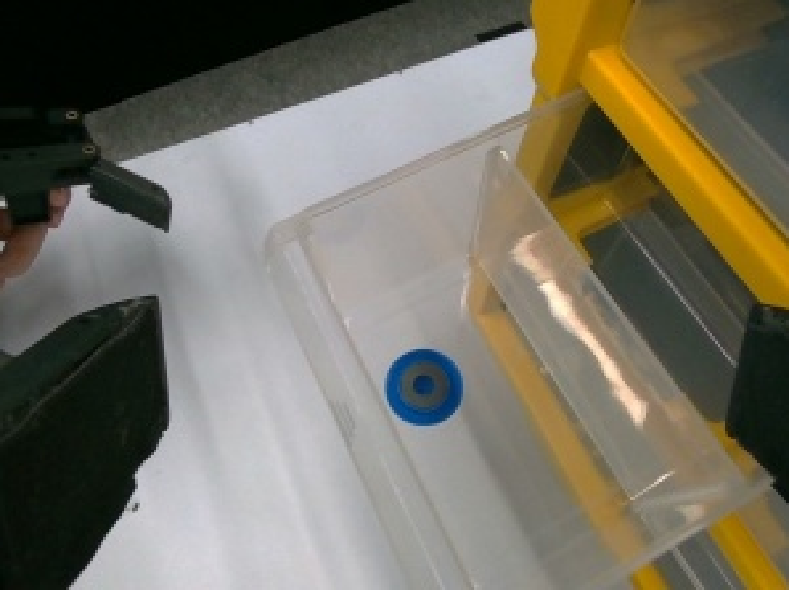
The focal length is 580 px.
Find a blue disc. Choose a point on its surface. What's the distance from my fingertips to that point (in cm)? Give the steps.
Where the fingertips would meet: at (433, 305), depth ~ 11.2 cm
Blue disc: at (422, 379), depth ~ 21.1 cm
Ahead = object depth - fingertip depth = 21.1 - 11.2 = 9.9 cm
Right of the fingertips ~ 0.4 cm
Down from the fingertips ~ 3.3 cm
Distance = sqrt(ahead**2 + right**2 + down**2) = sqrt(9.9**2 + 0.4**2 + 3.3**2) = 10.4 cm
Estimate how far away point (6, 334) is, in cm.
35.9
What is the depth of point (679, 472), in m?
0.152
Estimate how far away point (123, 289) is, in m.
0.375
